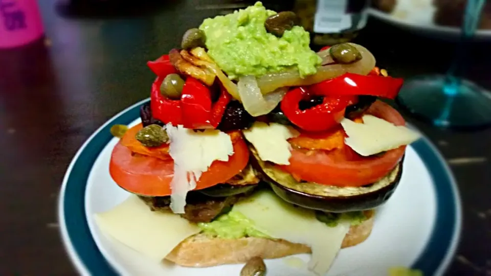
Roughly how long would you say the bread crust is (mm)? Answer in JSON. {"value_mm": 107}
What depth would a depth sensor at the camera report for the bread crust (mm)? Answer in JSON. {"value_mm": 343}
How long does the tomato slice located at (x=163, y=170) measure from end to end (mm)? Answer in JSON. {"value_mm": 67}
